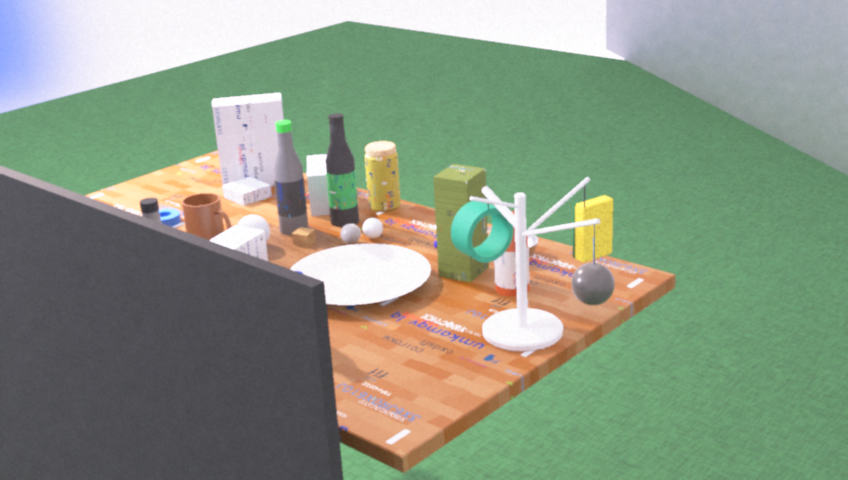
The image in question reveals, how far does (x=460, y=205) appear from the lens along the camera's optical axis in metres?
1.973

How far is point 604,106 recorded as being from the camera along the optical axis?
19.548 ft

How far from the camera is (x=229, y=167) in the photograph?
2524 mm

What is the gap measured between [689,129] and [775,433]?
273.4cm

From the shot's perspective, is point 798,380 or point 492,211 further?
point 798,380

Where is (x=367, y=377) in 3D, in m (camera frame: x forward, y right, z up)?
(1.727, -0.087, -0.213)

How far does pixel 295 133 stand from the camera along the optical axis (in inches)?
228.42

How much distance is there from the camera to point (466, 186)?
195.2 cm

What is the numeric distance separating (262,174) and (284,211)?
31.2 centimetres

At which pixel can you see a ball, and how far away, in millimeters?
(593, 284), 1611 millimeters

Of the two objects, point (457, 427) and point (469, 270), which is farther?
point (469, 270)

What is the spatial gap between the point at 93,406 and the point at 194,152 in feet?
12.820

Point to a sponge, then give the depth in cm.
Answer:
(586, 233), 184.6 cm

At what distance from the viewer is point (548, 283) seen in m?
2.004

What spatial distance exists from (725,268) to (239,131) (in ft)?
7.075

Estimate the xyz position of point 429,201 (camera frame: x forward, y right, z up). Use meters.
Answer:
(4.787, 0.024, 0.165)

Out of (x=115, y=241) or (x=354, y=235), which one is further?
(x=354, y=235)

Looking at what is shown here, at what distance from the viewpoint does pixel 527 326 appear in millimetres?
1825

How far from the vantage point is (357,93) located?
6462 millimetres
